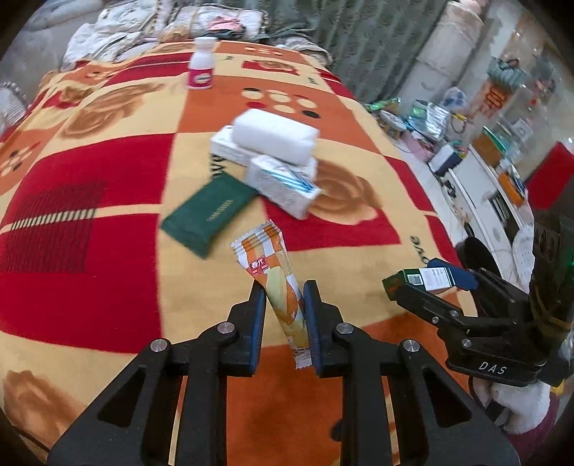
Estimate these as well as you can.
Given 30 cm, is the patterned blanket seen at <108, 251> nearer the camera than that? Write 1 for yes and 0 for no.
1

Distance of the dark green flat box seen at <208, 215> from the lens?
18.3 cm

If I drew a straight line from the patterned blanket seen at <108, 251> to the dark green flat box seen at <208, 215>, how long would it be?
10.0 cm

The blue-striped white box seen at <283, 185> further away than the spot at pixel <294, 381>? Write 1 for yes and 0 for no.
1

